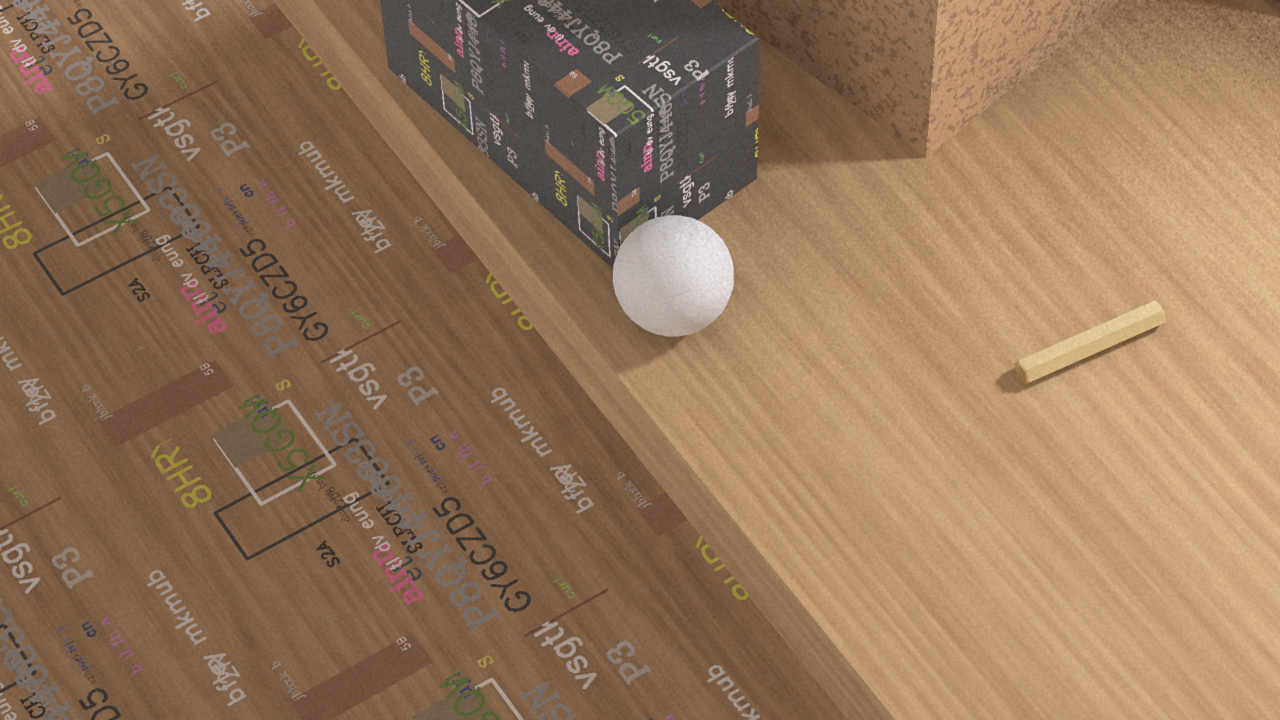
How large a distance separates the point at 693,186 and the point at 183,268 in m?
1.030

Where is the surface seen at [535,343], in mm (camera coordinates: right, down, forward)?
(-65, -10, 2059)

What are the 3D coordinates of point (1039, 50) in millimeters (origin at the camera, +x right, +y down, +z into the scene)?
(140, -108, 1164)

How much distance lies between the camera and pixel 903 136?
115.0 cm

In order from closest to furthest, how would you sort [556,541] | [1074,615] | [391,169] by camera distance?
[1074,615], [556,541], [391,169]

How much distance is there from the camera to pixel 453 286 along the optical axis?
2.087 meters

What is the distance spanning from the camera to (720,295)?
1083mm

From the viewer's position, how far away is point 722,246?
42.77 inches

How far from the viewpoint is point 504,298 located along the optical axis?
81.90 inches

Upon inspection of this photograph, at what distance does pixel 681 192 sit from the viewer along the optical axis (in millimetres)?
1112

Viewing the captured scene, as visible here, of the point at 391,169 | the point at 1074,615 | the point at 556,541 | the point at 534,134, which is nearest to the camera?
the point at 1074,615

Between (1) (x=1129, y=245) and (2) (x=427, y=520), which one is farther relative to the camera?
(2) (x=427, y=520)

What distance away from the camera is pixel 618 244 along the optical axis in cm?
110.5

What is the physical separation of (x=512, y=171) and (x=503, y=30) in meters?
0.068

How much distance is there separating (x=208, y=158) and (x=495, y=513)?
1.111 ft

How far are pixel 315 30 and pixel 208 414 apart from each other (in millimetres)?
854

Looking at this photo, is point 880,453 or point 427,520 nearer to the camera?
point 880,453

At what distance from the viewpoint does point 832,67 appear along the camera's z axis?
45.55 inches

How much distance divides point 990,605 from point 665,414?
126 millimetres

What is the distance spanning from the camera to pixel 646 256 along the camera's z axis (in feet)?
3.533

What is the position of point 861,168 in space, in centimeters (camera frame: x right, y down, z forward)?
(7.6, -6.6, 114.5)

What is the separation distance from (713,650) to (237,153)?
485mm
